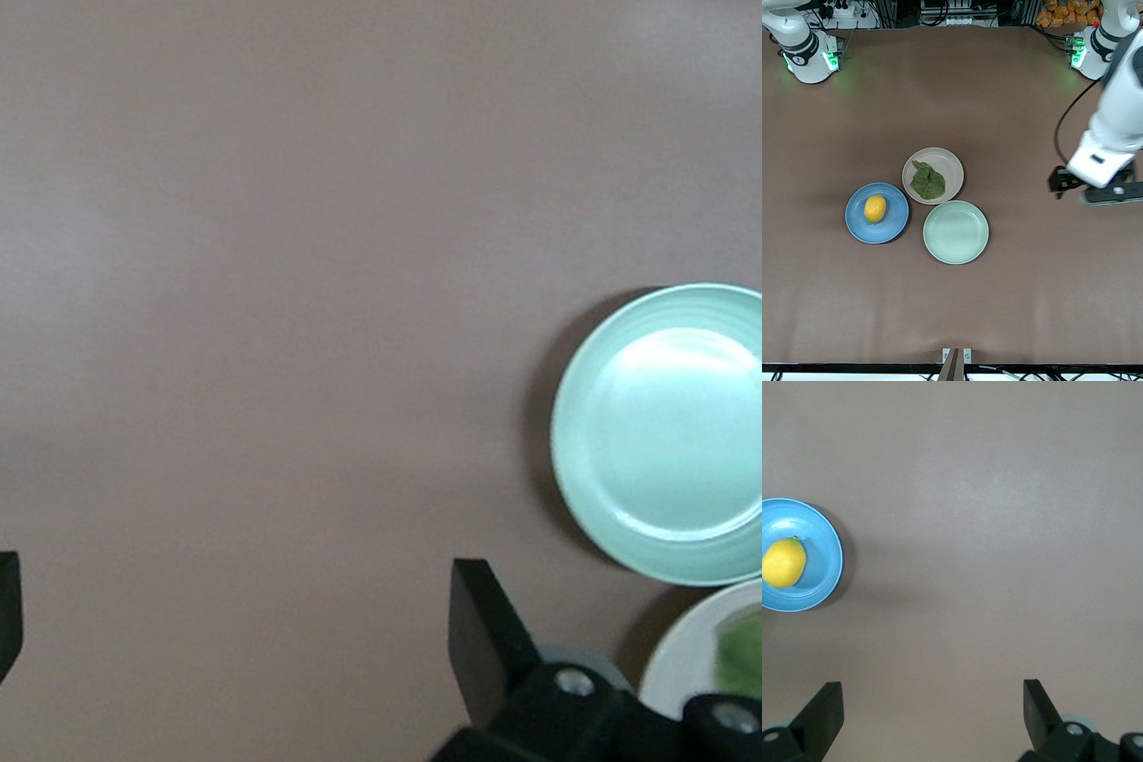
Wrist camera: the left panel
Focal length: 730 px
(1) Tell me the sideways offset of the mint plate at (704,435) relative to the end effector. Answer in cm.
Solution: right 29.6
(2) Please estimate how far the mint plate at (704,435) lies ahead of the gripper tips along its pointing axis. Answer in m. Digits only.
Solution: 0.325
